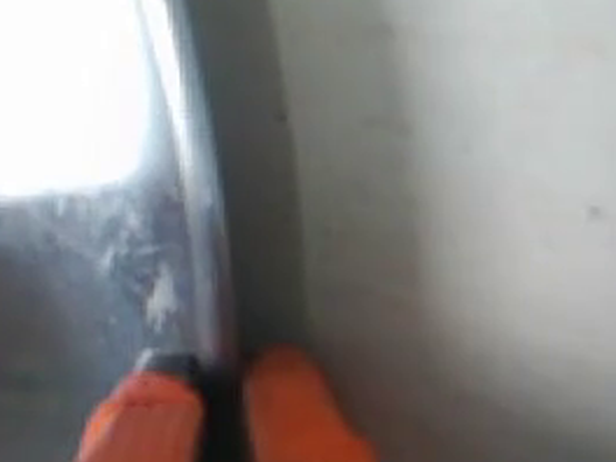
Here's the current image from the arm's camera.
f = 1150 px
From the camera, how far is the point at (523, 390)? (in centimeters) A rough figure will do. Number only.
11
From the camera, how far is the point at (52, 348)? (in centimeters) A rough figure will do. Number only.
14
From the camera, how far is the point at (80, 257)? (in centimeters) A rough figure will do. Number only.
13
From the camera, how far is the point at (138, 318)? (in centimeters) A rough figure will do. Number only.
13
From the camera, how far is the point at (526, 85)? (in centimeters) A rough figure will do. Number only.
10
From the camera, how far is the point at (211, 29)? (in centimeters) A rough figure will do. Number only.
12
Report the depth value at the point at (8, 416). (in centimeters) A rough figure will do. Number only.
15
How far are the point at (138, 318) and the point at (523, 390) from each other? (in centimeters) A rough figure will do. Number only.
4
